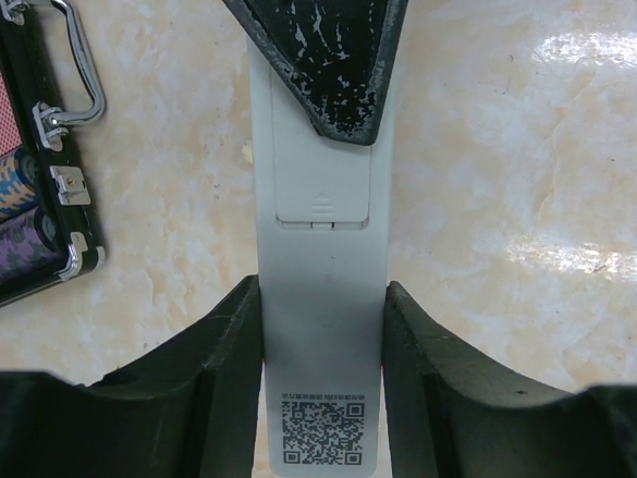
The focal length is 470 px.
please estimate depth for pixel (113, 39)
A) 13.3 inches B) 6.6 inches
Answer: A) 13.3 inches
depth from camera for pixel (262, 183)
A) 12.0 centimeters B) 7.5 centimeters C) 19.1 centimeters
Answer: A) 12.0 centimeters
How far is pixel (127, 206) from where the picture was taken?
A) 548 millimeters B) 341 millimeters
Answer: B) 341 millimeters
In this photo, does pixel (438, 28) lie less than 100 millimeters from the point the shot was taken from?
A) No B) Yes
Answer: A) No
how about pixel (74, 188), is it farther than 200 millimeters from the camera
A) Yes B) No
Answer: A) Yes
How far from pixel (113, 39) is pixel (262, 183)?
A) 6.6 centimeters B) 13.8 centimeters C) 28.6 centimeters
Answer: C) 28.6 centimeters
